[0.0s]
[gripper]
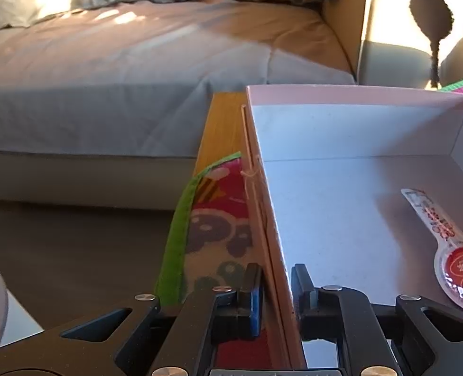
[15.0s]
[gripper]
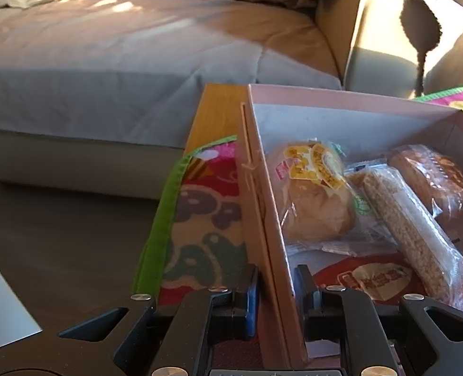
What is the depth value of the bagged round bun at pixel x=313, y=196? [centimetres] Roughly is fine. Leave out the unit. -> 21
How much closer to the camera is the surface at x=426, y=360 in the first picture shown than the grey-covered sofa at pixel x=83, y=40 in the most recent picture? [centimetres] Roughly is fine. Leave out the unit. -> 64
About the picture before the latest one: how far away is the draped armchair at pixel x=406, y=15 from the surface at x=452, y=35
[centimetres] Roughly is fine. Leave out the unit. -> 10
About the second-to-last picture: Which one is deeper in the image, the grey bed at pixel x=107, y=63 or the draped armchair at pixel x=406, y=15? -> grey bed
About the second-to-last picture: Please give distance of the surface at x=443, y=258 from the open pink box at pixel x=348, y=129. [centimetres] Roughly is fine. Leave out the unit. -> 12
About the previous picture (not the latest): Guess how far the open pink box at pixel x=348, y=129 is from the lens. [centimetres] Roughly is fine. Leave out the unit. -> 26
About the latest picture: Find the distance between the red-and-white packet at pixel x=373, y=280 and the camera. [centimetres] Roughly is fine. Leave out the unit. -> 19
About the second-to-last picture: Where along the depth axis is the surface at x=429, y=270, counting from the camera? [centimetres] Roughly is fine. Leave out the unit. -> 18
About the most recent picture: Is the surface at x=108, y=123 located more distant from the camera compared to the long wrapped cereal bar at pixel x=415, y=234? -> yes
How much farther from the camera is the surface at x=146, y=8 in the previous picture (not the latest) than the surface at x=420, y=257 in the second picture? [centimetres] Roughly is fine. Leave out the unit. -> 79
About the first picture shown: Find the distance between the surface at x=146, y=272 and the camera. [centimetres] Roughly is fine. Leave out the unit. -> 79
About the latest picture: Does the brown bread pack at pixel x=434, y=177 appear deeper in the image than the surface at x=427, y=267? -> yes
